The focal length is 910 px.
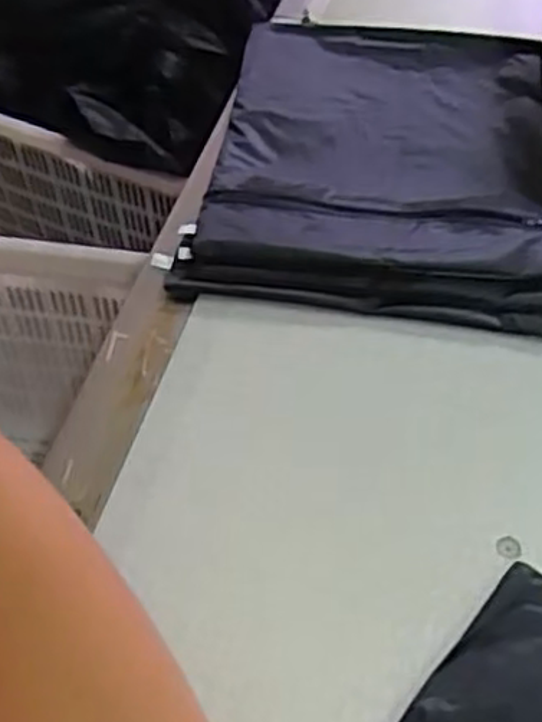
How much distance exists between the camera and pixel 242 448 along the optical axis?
586mm

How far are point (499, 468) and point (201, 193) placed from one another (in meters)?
0.313

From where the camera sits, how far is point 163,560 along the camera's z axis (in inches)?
21.20

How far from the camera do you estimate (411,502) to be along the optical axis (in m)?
0.559

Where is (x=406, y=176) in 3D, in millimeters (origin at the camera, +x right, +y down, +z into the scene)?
(110, -151, 732)

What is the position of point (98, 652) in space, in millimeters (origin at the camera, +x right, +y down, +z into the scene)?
(-55, 94, 307)

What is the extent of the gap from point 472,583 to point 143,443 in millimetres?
217

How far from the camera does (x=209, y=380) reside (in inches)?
24.19

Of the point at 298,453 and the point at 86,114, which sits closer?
the point at 298,453

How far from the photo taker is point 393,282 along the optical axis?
25.46 inches

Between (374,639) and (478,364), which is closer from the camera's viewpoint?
(374,639)

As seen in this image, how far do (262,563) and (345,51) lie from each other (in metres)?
0.505

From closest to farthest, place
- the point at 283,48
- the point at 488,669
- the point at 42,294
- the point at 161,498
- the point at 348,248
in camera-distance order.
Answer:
the point at 488,669
the point at 161,498
the point at 348,248
the point at 283,48
the point at 42,294

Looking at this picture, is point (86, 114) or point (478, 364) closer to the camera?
point (478, 364)

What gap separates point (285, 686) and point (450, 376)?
9.11 inches

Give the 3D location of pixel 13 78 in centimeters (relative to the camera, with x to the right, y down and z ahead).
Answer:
(-39.1, -43.0, 139.2)

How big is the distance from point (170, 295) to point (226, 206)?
0.090m

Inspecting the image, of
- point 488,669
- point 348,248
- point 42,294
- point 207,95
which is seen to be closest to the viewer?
point 488,669

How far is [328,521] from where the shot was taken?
0.556 m

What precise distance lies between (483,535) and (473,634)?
66 mm

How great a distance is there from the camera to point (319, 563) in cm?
53.8

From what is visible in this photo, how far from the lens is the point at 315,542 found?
1.793 feet

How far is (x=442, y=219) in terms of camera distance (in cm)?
67.8
